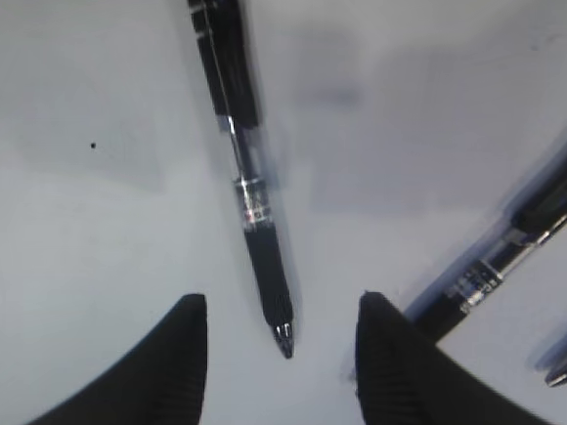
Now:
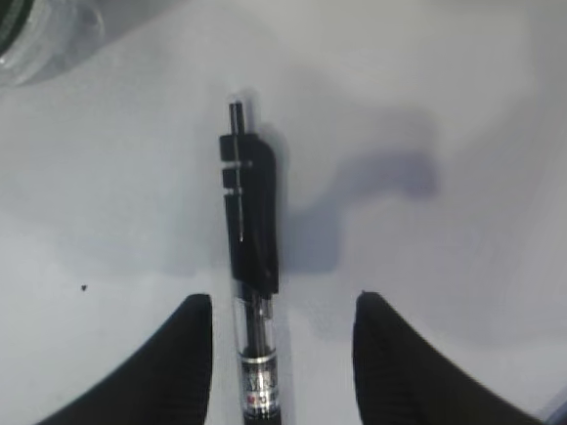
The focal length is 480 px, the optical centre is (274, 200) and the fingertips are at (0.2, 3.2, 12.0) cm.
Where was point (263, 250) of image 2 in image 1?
[239, 87]
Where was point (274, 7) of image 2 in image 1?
out of view
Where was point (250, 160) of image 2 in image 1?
[215, 2]
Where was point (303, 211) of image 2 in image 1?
[274, 58]
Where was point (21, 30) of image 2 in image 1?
out of view
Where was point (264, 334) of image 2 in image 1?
[251, 160]
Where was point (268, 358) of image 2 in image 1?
[257, 180]
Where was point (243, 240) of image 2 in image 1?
[221, 76]
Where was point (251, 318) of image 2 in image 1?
[238, 147]
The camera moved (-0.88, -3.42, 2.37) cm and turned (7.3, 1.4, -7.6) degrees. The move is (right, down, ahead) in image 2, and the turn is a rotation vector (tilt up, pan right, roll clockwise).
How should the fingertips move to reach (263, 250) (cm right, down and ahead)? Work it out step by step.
Same point in image 1: (239, 87)
Lens distortion: small
Without the rotation = (239, 87) rotated by (-7.3, -1.4, 7.6) degrees = (239, 145)
Disparity in y = 145 - 250 = -105 px
Pixels from centre = 145 - 200 = -55 px
Depth = (focal length × move down - pixels from centre × move ahead) / disparity = (480 × (-3.42) - (-55) × 2.37) / (-105) = (-1641.6 - (-130.35)) / (-105) = -1511.25 / (-105) = 14.4 cm
Right of the camera = (x - centre x) × depth / focal length = (263 - 274) × 14.4 / 480 = -0.3 cm
Down from the camera = (y - centre y) × depth / focal length = (250 - 200) × 14.4 / 480 = 1.5 cm
Offset = (right, down, depth) - fingertips = (-0.3, 1.5, 14.4) - (0.2, 3.2, 12.0) = (-0.5, -1.7, 2.4) cm
Between the fingers? no
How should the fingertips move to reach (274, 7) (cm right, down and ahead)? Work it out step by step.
Same point in image 1: out of view, so can't triangulate
Depth by eye ≈ 14.1 cm
Right of the camera = (x - centre x) × depth / focal length = (274 - 274) × 14.1 / 480 = 0.0 cm
Down from the camera = (y - centre y) × depth / focal length = (7 - 200) × 14.1 / 480 = -5.7 cm
Offset = (right, down, depth) - fingertips = (0.0, -5.7, 14.1) - (0.2, 3.2, 12.0) = (-0.2, -8.9, 2.1) cm
Between the fingers? no
